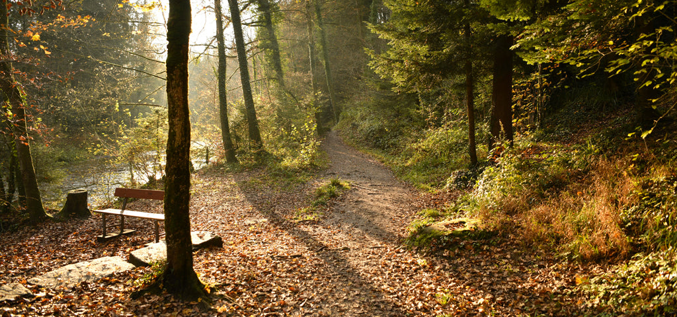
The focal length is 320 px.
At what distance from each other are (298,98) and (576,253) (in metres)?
20.3

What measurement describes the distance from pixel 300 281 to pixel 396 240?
2.37m

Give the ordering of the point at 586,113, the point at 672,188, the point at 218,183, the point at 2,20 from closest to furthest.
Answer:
the point at 672,188
the point at 2,20
the point at 586,113
the point at 218,183

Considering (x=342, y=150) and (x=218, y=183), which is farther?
(x=342, y=150)

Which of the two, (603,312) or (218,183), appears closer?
(603,312)

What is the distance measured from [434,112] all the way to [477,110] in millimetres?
2013

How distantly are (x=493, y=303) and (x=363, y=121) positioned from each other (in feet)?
63.8

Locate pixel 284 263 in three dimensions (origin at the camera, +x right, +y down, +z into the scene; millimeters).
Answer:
(-940, 1829, 5633)

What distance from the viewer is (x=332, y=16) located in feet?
91.3

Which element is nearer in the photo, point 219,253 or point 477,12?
point 219,253

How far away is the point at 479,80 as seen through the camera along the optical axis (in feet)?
32.2

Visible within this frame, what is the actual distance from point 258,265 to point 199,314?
1.72m

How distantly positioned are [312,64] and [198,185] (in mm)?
13776

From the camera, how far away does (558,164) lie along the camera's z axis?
6656 millimetres

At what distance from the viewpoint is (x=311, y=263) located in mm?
5672

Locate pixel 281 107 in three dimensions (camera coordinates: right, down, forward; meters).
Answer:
(-3.52, -3.15, 19.86)

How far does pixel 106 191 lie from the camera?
12.2m

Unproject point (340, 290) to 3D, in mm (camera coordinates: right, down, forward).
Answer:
(24, 1954, 4758)

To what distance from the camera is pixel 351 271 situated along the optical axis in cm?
533

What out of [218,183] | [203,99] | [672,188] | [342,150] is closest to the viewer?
[672,188]

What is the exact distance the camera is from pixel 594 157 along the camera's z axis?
20.4ft

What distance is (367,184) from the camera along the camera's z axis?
36.8ft

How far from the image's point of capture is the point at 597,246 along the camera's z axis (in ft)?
14.0
